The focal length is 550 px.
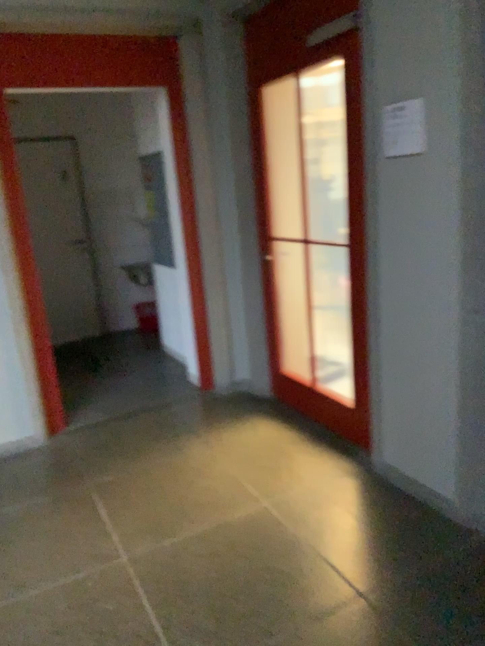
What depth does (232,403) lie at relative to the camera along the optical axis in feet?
12.3

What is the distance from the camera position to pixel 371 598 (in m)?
1.91

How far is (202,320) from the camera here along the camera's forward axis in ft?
12.6

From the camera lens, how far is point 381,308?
2.52 metres

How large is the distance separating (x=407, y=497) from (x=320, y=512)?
421mm

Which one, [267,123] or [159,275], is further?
[159,275]

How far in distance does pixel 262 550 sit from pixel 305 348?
1.81m

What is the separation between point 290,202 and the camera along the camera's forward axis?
139 inches

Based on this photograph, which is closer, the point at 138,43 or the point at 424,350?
the point at 424,350

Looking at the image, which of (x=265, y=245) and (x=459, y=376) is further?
(x=265, y=245)

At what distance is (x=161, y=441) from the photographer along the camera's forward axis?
3.23 m

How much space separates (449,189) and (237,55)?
1921 millimetres

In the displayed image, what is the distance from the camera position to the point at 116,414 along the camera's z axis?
369cm

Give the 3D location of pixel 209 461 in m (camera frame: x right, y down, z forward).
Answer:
(-0.17, 0.79, 2.94)

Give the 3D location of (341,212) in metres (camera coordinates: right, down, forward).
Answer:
(0.74, -0.77, 4.05)

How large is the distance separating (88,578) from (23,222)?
2030 mm

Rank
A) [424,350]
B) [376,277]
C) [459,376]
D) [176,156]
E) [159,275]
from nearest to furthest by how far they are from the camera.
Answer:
[459,376] → [424,350] → [376,277] → [176,156] → [159,275]

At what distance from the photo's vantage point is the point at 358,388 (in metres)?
2.88

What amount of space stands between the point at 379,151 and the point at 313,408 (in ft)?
5.31

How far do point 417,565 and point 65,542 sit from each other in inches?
57.3

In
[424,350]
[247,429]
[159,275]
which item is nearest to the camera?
[424,350]

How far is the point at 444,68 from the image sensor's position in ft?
6.43

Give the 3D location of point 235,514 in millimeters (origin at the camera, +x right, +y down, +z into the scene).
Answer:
(-29, 895, 2451)
